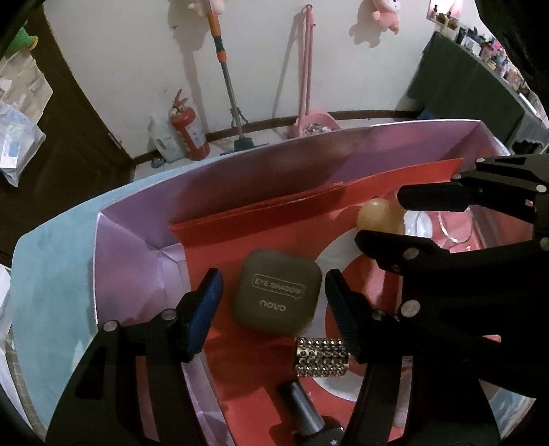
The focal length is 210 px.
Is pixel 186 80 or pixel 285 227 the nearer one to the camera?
pixel 285 227

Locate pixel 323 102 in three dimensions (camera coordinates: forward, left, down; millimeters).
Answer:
(1043, -287, -657)

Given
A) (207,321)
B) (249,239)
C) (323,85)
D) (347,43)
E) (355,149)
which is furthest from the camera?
(323,85)

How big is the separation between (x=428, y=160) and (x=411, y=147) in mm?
43

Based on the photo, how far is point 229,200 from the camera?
0.395ft

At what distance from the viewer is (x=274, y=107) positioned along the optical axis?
1.030 m

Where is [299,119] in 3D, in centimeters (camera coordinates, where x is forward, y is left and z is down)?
(97.0, -13.4, -49.3)

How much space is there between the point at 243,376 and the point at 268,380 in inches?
0.62

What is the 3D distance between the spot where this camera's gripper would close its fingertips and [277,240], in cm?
2.4

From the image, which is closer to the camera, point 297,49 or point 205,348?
point 205,348

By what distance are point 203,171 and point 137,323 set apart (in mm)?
99

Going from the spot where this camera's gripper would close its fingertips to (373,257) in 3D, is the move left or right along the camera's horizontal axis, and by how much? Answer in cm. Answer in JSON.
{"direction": "right", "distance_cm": 5.9}

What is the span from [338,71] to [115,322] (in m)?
1.199

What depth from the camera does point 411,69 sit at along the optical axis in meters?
0.826

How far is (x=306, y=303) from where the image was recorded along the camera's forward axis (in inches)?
4.27

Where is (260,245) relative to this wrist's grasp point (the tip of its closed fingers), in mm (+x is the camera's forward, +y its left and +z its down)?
(11, 8, -17)

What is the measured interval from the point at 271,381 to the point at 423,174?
7.64 inches

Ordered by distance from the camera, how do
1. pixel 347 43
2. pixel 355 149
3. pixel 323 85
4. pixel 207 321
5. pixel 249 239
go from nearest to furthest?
pixel 207 321
pixel 355 149
pixel 249 239
pixel 347 43
pixel 323 85

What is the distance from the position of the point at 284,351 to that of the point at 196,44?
994 mm

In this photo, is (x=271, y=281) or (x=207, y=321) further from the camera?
(x=271, y=281)

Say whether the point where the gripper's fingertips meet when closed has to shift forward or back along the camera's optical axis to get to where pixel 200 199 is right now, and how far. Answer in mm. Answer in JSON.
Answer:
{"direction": "back", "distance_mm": 19}

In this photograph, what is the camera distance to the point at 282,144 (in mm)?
97

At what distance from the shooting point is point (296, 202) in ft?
0.428

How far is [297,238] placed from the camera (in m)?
0.143

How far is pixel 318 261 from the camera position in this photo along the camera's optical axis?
13.6 centimetres

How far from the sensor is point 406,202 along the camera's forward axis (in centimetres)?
12.4

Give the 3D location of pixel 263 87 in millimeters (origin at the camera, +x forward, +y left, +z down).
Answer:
(899, 47, -645)
